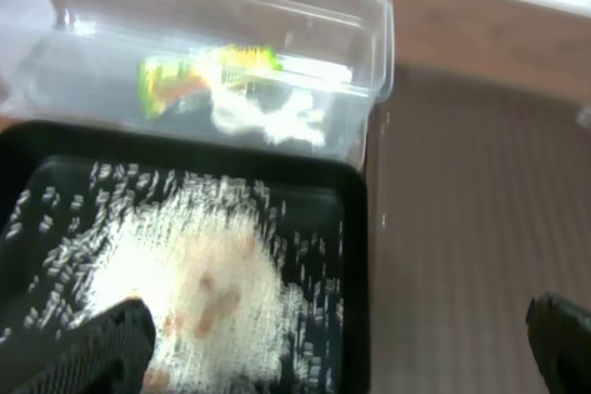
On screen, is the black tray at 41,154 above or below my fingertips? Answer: In the frame, the black tray at 41,154 is above the fingertips.
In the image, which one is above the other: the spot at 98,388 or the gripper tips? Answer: In the image, the gripper tips are above the spot at 98,388.
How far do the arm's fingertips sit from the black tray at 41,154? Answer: Close to 324 mm.
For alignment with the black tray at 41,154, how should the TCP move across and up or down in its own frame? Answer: Move 232 mm left and 53 mm down.
